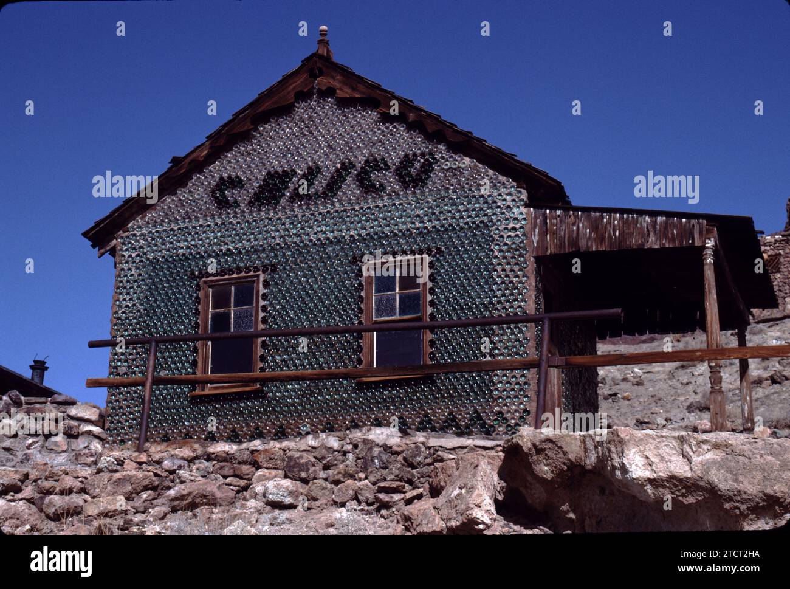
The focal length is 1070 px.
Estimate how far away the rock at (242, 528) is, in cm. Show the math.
Edges: (222, 532), (256, 532)
Physical span ≈ 35.2 cm
Apparent span = 256 − 222 = 34 px
Depth = focal length × physical span / apparent span = 1070 × 35.2 / 34 = 1107.8 cm
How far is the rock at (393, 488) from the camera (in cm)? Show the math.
Edges: (375, 487), (410, 487)
Physical span ≈ 36.7 cm
Apparent span = 410 − 375 = 35 px
Depth = focal length × physical span / apparent span = 1070 × 36.7 / 35 = 1122.0 cm
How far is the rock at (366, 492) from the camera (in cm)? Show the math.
Edges: (366, 480), (366, 504)
Physical span ≈ 25.4 cm
Apparent span = 504 − 480 = 24 px
Depth = focal length × physical span / apparent span = 1070 × 25.4 / 24 = 1132.4 cm
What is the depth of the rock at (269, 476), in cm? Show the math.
Edges: (251, 478), (284, 472)
Physical span ≈ 37.4 cm
Apparent span = √((284 − 251)² + (478 − 472)²) = 34 px
Depth = focal length × physical span / apparent span = 1070 × 37.4 / 34 = 1177.0 cm
